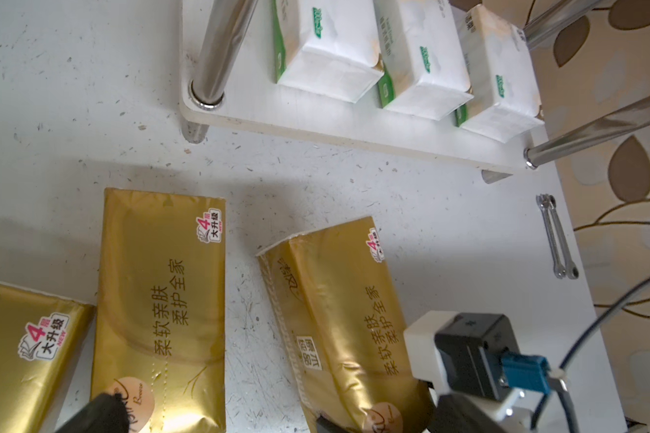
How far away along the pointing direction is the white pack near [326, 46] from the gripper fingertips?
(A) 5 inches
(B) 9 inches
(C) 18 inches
B
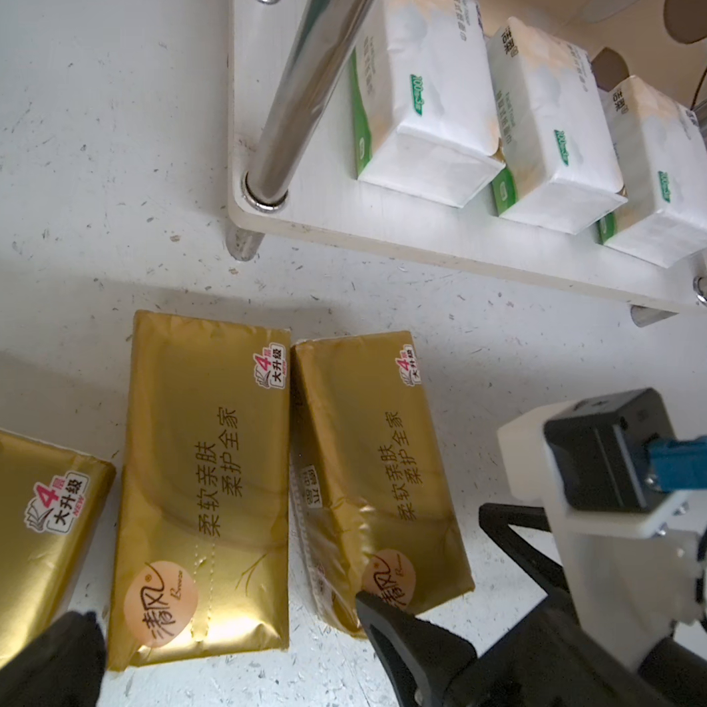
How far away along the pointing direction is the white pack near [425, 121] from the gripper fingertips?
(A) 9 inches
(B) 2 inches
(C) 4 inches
A
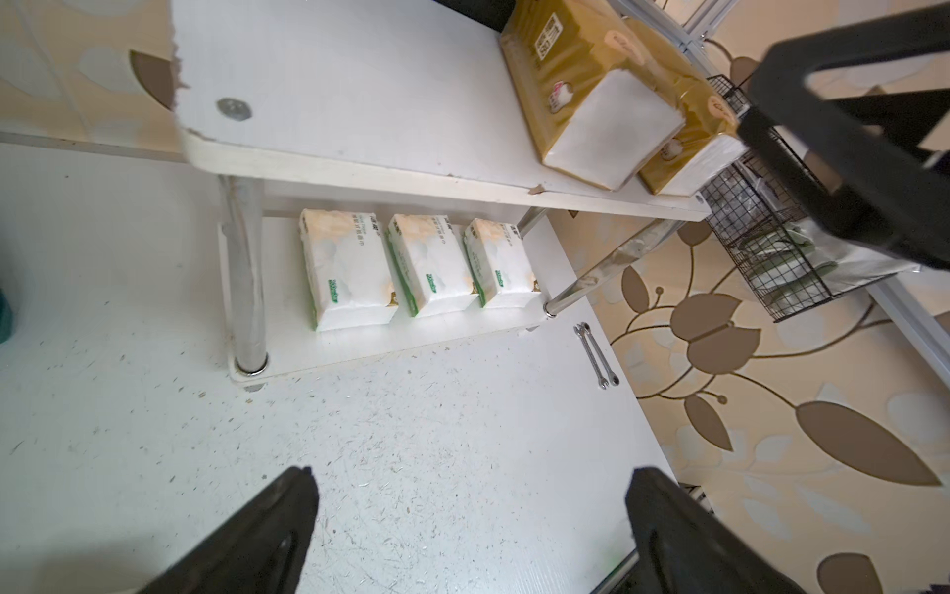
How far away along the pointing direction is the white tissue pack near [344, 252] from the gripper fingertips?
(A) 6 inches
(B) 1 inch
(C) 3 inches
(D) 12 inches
D
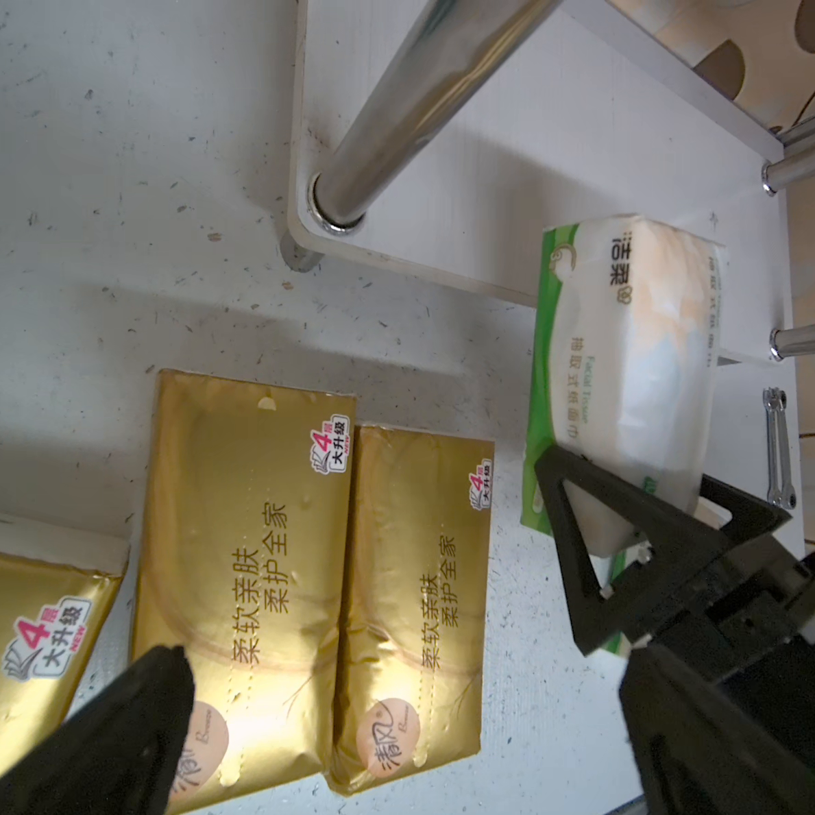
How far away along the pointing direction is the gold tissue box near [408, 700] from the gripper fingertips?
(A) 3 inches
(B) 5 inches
A
